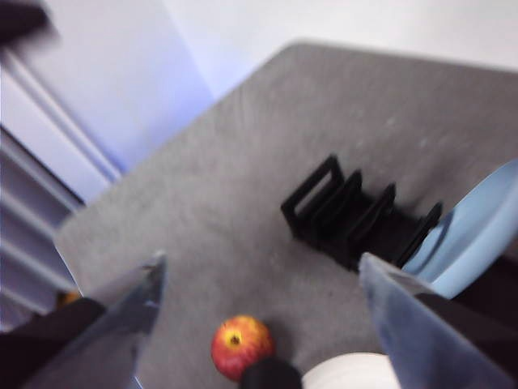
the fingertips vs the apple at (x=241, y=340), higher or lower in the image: higher
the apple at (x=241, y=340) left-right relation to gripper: left
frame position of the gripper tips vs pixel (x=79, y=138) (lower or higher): lower
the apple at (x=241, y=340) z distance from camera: 41.8 centimetres
